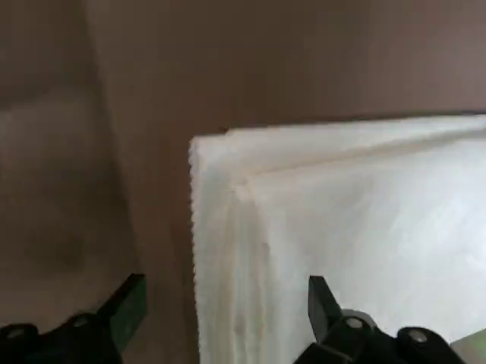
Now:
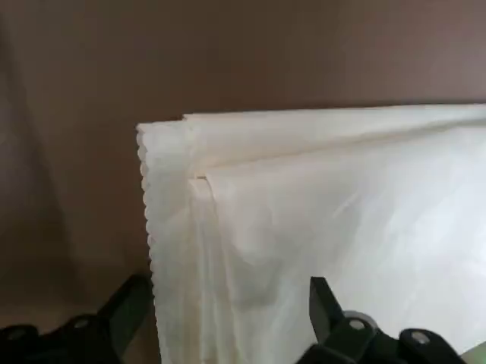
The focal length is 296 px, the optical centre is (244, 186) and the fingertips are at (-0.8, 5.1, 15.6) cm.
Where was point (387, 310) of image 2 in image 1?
[389, 300]
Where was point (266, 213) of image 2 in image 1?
[292, 215]
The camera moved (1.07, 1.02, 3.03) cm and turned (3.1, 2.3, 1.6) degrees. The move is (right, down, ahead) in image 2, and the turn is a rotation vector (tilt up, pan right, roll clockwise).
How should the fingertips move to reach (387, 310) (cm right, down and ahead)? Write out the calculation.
Same point in image 1: (389, 300)
Lens distortion: small
With the camera's turn undone = (389, 300) rotated by (-3.1, -2.3, -1.6) degrees = (381, 312)
Disparity in x = 381 - 387 = -6 px, too small to triangulate
Estimated depth ≈ 22.0 cm
Right of the camera ≈ 10.8 cm
Down from the camera ≈ 9.4 cm
Offset = (right, down, depth) - fingertips = (10.8, 9.4, 22.0) - (-0.8, 5.1, 15.6) = (11.6, 4.3, 6.4) cm
Between the fingers? no
